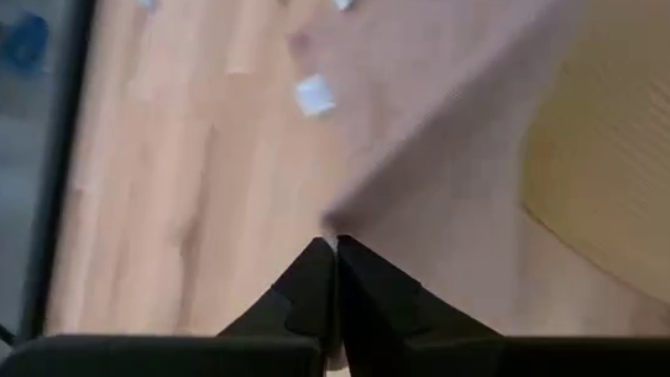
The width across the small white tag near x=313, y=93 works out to 2.4 centimetres.
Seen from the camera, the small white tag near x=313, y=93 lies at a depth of 29.4 centimetres.
